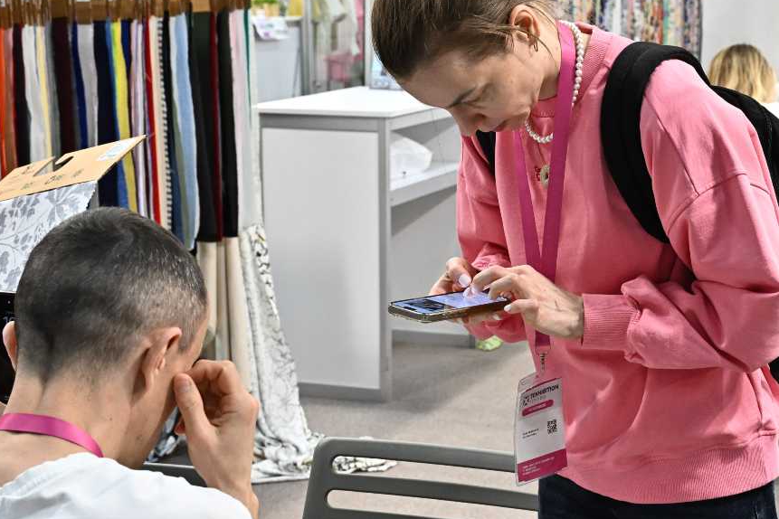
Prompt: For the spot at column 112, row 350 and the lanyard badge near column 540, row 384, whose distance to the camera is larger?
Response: the lanyard badge near column 540, row 384

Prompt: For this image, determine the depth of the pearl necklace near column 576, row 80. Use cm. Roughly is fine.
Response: around 234 cm

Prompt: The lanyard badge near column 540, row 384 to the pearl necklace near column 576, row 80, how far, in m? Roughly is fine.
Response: around 0.39 m

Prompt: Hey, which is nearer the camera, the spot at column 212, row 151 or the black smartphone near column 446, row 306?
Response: the black smartphone near column 446, row 306

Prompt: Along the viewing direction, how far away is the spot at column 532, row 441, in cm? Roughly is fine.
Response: around 247 cm

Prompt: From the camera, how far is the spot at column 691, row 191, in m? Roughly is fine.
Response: around 2.23 m

